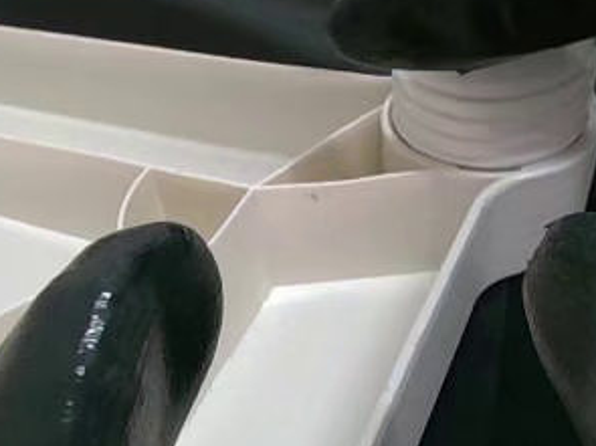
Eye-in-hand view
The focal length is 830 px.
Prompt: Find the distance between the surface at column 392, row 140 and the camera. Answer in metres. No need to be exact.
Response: roughly 0.20 metres

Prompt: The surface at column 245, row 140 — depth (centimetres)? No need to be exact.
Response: roughly 24 centimetres

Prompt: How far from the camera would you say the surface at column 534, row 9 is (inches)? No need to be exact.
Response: roughly 6 inches

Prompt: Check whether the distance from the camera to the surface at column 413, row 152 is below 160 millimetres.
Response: no

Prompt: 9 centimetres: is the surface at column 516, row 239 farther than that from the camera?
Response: yes

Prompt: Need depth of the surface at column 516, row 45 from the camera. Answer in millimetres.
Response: roughly 148 millimetres

